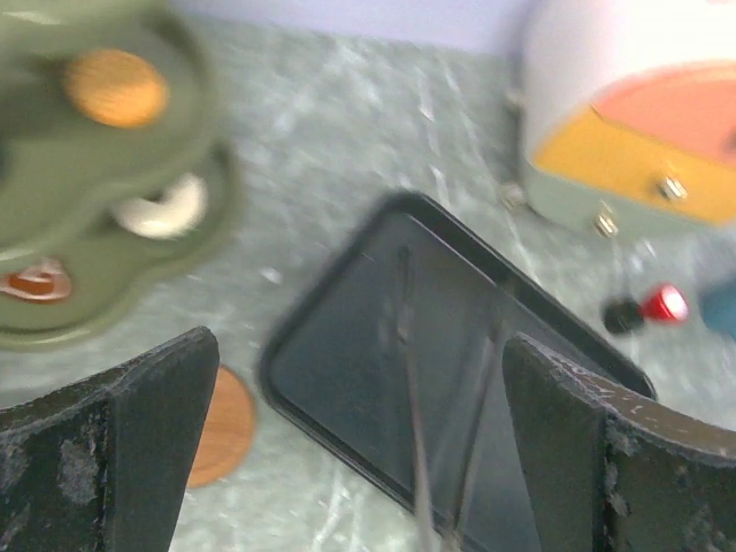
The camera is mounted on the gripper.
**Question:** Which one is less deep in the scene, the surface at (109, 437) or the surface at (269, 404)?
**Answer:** Comparing the surface at (109, 437) and the surface at (269, 404), the smaller distance from the camera belongs to the surface at (109, 437).

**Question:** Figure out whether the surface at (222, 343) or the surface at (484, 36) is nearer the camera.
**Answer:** Out of the surface at (484, 36) and the surface at (222, 343), closest to the camera is the surface at (222, 343).

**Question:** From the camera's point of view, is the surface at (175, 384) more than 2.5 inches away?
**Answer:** Yes.

